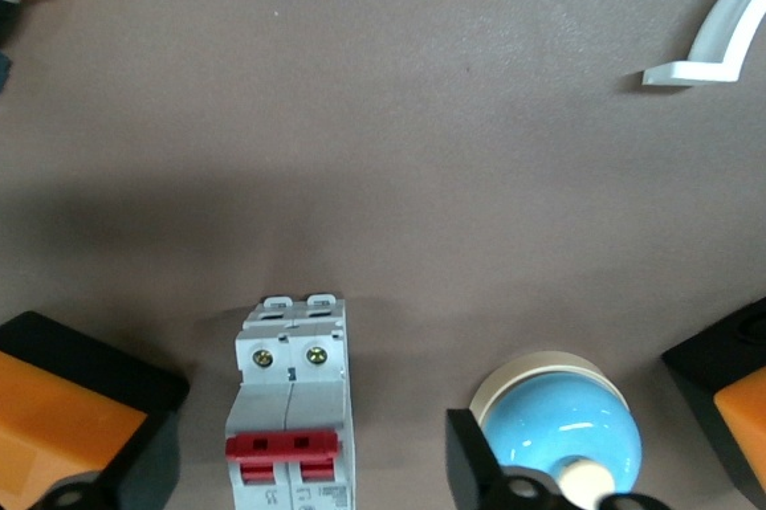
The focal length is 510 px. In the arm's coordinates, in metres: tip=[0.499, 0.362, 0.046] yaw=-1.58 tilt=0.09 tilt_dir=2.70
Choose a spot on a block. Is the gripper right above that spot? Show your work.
Block: pixel (293, 508)
Going straight down, the gripper lands at: (311, 424)
Error right in the image ≈ -0.005 m
Error up in the image ≈ -0.019 m
Image right, in the arm's axes = (cos(yaw), sin(yaw)) = (cos(-1.58), sin(-1.58)) = (-0.009, -1.000)
Image up, in the arm's axes = (-sin(yaw), cos(yaw)) = (1.000, -0.009)
Move = error right × image right + error up × image up = -0.005 × (-0.009, -1.000) + (-0.019) × (1.000, -0.009) = (-0.019, 0.005) m
Target = tip + move = (0.499, 0.362) + (-0.019, 0.005) = (0.480, 0.367) m
Length of the move = √((-0.019)² + 0.005²) = 0.01965 m
Lined up (within 0.02 m)? 0.01965 < 0.02, so yes
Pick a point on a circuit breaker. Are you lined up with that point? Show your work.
Circuit breaker: pixel (293, 436)
Going straight down, the gripper lands at: (311, 424)
Error right in the image ≈ -0.003 m
Error up in the image ≈ 0.008 m (measured in the arm's xy plane; from this camera angle, the point appears below the landing spot)
Image right, in the arm's axes = (cos(yaw), sin(yaw)) = (cos(-1.58), sin(-1.58)) = (-0.009, -1.000)
Image up, in the arm's axes = (-sin(yaw), cos(yaw)) = (1.000, -0.009)
Move = error right × image right + error up × image up = -0.003 × (-0.009, -1.000) + 0.008 × (1.000, -0.009) = (0.008, 0.003) m
Target = tip + move = (0.499, 0.362) + (0.008, 0.003) = (0.507, 0.365) m
Length of the move = √(0.008² + 0.003²) = 0.009 m
Lined up (within 0.02 m)? 0.009 < 0.02, so yes
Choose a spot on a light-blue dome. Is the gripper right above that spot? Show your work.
Light-blue dome: pixel (554, 415)
Going straight down, the gripper lands at: (311, 424)
Error right in the image ≈ 0.085 m
Error up in the image ≈ -0.008 m
Image right, in the arm's axes = (cos(yaw), sin(yaw)) = (cos(-1.58), sin(-1.58)) = (-0.009, -1.000)
Image up, in the arm's axes = (-sin(yaw), cos(yaw)) = (1.000, -0.009)
Move = error right × image right + error up × image up = 0.085 × (-0.009, -1.000) + (-0.008) × (1.000, -0.009) = (-0.009, -0.085) m
Target = tip + move = (0.499, 0.362) + (-0.009, -0.085) = (0.490, 0.277) m
Length of the move = √((-0.009)² + (-0.085)²) = 0.085 m
Lined up (within 0.02 m)? 0.085 ≥ 0.02, so no
